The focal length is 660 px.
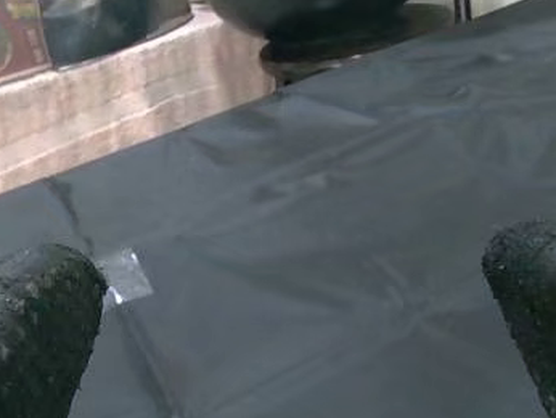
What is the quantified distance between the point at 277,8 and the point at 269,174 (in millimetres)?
427

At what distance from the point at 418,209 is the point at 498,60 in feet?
0.878

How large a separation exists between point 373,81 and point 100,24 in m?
0.581

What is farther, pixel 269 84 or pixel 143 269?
pixel 269 84

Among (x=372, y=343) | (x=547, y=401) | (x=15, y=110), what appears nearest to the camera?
(x=547, y=401)

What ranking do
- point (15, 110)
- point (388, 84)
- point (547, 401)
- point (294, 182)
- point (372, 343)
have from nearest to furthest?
point (547, 401)
point (372, 343)
point (294, 182)
point (388, 84)
point (15, 110)

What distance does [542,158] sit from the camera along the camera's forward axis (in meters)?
0.406

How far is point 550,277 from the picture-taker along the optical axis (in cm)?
8.5

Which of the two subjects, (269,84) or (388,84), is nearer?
(388,84)

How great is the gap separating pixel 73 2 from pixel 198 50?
210 millimetres

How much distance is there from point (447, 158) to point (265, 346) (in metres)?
0.200

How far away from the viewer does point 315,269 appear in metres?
0.349

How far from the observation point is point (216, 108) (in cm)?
111.1

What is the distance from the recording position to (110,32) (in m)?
1.030

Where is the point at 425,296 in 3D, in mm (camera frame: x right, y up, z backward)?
(69, -41, -309)

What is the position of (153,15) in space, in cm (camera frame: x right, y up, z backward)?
(-21.0, 32.6, -108.9)

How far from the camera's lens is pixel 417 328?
291 millimetres

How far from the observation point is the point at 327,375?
27.8 cm

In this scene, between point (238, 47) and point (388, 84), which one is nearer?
point (388, 84)

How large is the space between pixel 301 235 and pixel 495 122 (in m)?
0.179

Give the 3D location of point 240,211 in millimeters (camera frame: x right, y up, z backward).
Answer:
(-25, -1, -428)

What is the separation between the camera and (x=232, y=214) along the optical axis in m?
0.426

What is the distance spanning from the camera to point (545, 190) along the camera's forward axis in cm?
37.1
